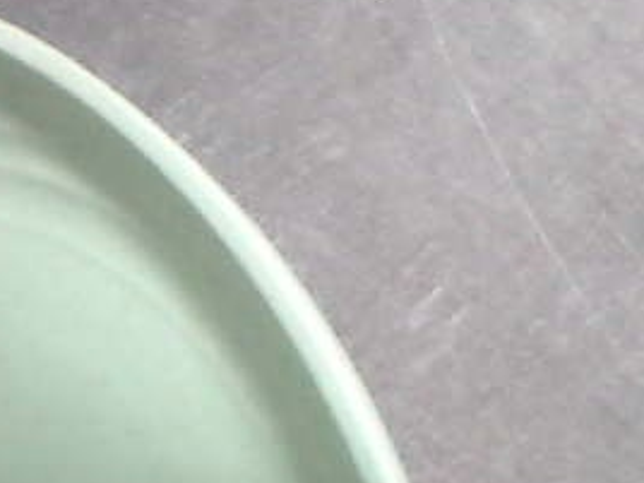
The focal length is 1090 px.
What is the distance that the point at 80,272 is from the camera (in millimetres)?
162

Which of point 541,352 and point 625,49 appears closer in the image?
point 541,352

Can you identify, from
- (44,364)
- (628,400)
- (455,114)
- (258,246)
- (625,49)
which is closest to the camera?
(258,246)

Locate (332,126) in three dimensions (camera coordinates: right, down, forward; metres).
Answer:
(0.004, -0.039, 0.381)

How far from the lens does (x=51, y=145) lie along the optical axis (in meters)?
0.161

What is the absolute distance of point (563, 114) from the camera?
0.388 metres

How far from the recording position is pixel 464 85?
1.302 feet

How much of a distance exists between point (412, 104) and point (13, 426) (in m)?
0.247

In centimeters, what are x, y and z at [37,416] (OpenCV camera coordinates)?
(-4.2, 2.6, 16.6)

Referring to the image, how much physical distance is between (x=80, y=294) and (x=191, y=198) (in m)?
0.026

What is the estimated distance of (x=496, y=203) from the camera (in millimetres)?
358

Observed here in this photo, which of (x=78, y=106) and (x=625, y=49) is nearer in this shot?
(x=78, y=106)

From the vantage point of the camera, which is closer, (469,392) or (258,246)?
(258,246)

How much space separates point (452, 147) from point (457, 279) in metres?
0.059

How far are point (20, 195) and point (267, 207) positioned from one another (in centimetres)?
19.2

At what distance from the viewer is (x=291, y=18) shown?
1.375ft

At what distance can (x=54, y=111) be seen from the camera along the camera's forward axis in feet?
0.517

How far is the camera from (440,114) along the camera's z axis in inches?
15.22

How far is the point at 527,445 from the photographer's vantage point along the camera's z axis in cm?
29.7

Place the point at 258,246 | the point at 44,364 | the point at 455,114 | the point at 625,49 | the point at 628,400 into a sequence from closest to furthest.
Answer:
the point at 258,246
the point at 44,364
the point at 628,400
the point at 455,114
the point at 625,49

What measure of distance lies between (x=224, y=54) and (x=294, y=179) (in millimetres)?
66

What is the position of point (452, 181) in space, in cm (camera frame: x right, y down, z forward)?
(4.4, -2.0, 36.5)
